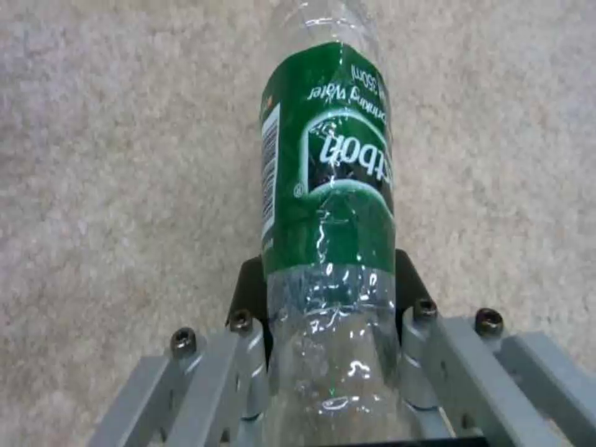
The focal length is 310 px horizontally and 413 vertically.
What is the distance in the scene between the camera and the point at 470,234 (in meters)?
0.170

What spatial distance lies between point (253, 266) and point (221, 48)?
9.8 cm

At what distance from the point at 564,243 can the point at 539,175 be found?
0.036m

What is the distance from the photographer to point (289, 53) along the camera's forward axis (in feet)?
0.347

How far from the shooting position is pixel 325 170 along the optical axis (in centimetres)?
9.3

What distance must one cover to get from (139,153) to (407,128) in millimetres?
146

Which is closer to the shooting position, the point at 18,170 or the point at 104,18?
the point at 18,170

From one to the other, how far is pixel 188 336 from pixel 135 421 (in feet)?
0.072

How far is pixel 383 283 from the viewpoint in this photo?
0.094 metres

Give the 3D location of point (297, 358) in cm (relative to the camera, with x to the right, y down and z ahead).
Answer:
(0.0, 3.0, 8.9)

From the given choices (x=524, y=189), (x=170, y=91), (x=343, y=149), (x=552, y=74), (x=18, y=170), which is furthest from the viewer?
(x=552, y=74)

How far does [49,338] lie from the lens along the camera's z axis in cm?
11.0

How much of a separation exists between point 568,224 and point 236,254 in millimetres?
204

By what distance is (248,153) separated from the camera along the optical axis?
0.503ft

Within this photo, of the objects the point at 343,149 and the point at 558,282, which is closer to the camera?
the point at 343,149

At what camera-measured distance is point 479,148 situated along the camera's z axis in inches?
7.62

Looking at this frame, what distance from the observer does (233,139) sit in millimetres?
154

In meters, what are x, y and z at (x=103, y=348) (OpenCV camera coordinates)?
(-0.072, 0.036, 0.113)

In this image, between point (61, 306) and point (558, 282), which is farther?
point (558, 282)

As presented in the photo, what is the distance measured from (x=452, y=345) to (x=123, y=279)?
0.117 m

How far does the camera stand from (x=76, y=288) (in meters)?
0.117

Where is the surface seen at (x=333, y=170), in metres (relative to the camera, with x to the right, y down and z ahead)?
(0.011, -0.011, 0.093)

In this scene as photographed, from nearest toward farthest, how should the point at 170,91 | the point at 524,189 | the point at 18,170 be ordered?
the point at 18,170
the point at 170,91
the point at 524,189
